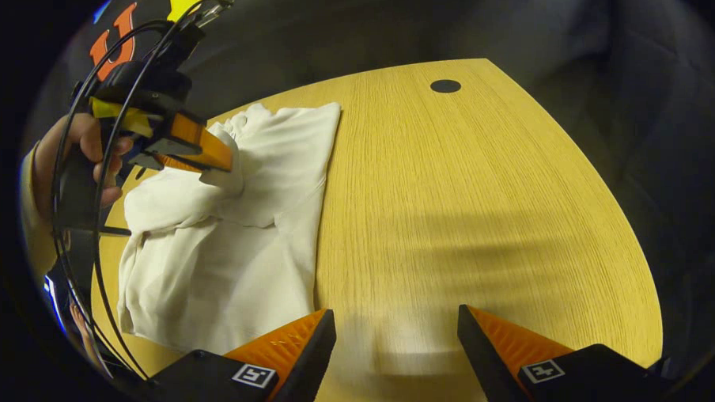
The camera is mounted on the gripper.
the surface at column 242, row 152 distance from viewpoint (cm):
40.5
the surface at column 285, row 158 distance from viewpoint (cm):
34.8
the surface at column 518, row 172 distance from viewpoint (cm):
23.9
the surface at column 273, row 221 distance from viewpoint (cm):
28.2
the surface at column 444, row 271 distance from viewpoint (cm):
20.2
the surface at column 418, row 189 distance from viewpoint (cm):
26.5
